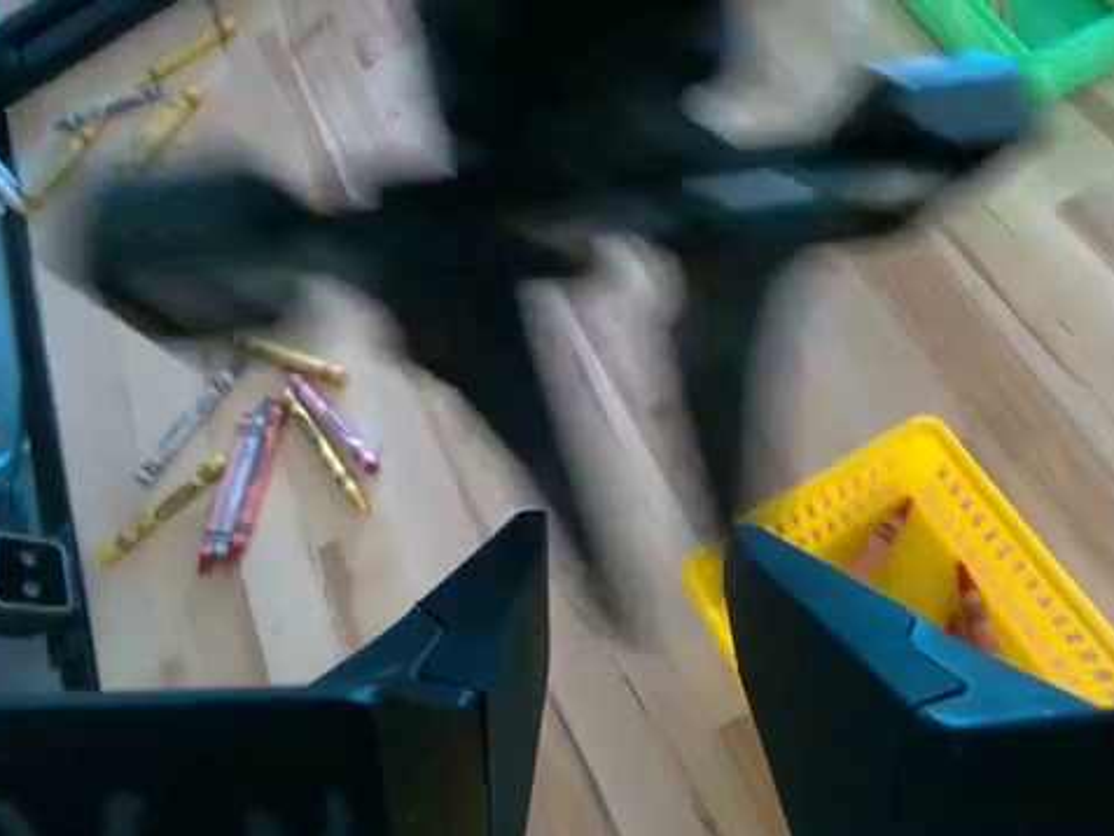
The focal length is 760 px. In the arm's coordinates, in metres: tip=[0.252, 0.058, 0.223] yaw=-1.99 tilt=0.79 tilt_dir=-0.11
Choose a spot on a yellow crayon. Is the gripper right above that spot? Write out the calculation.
Yellow crayon: pixel (213, 468)
Where the gripper would land: (773, 664)
Gap right in the picture ~ -0.297 m
Gap up in the picture ~ 0.111 m
Picture right, in the arm's axes = (cos(yaw), sin(yaw)) = (cos(-1.99), sin(-1.99)) = (-0.407, -0.913)
Picture up, in the arm's axes = (-sin(yaw), cos(yaw)) = (0.913, -0.407)
Move = gap right * picture right + gap up * picture up = -0.297 * (-0.407, -0.913) + 0.111 * (0.913, -0.407) = (0.222, 0.226) m
Target = tip + move = (0.252, 0.058) + (0.222, 0.226) = (0.474, 0.284) m
Length of the move = sqrt(0.222**2 + 0.226**2) = 0.317 m
Lined up (within 0.02 m)? 0.317 >= 0.02, so no
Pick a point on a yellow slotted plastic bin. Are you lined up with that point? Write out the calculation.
Yellow slotted plastic bin: pixel (968, 528)
Where the gripper would land: (773, 664)
Gap right in the picture ~ 0.080 m
Gap up in the picture ~ 0.047 m
Picture right, in the arm's axes = (cos(yaw), sin(yaw)) = (cos(-1.99), sin(-1.99)) = (-0.407, -0.913)
Picture up, in the arm's axes = (-sin(yaw), cos(yaw)) = (0.913, -0.407)
Move = gap right * picture right + gap up * picture up = 0.080 * (-0.407, -0.913) + 0.047 * (0.913, -0.407) = (0.010, -0.092) m
Target = tip + move = (0.252, 0.058) + (0.010, -0.092) = (0.262, -0.034) m
Length of the move = sqrt(0.010**2 + (-0.092)**2) = 0.093 m
Lined up (within 0.02 m)? 0.093 >= 0.02, so no
